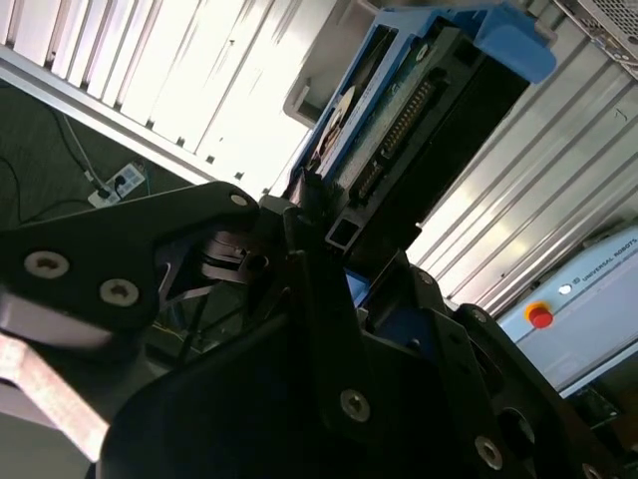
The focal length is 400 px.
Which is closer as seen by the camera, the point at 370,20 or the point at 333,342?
the point at 333,342

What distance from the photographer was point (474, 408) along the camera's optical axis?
0.250 ft

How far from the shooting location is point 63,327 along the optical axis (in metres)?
0.06

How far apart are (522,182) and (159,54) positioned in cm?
46.2

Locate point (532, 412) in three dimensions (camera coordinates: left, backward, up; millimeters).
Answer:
(-52, -94, -42)

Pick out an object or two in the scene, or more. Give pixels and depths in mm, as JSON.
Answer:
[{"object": "disk", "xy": [399, 111], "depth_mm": 114}]

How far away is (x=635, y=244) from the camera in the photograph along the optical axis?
0.51 meters

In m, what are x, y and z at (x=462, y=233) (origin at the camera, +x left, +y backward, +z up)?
(-0.199, -0.544, 0.006)

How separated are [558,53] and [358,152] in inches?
16.64

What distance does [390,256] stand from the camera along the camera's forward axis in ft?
0.42

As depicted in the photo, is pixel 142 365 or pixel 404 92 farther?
pixel 404 92

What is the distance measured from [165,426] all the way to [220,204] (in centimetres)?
6.1

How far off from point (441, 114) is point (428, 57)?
18mm

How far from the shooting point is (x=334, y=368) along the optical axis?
69mm

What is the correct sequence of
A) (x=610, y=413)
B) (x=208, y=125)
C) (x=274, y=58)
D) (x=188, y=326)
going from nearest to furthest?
1. (x=274, y=58)
2. (x=208, y=125)
3. (x=188, y=326)
4. (x=610, y=413)

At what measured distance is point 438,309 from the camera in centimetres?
11.2

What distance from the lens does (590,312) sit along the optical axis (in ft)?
1.88

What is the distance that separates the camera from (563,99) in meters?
0.45
